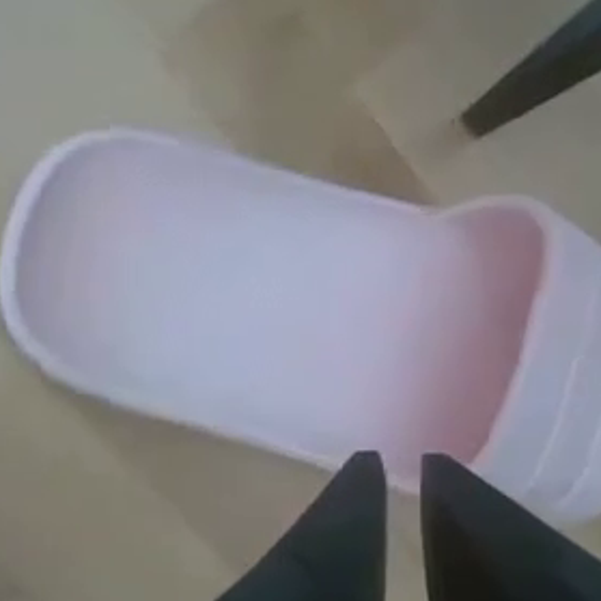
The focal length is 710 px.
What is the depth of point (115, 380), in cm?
18.7
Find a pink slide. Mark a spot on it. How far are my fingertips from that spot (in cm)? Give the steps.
Where the fingertips would meet: pixel (418, 487), depth ≈ 10.9 cm
Pink slide: pixel (324, 322), depth ≈ 20.9 cm
Forward = object depth − fingertip depth = 20.9 − 10.9 = 10.0 cm
Right of the fingertips ≈ -1.8 cm
Down from the fingertips ≈ -3.2 cm
Straight-line distance = √(forward² + right² + down²) = √(10.0² + (-1.8)² + (-3.2)²) = 10.7 cm
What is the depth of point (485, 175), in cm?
26.2
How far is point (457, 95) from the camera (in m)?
0.257
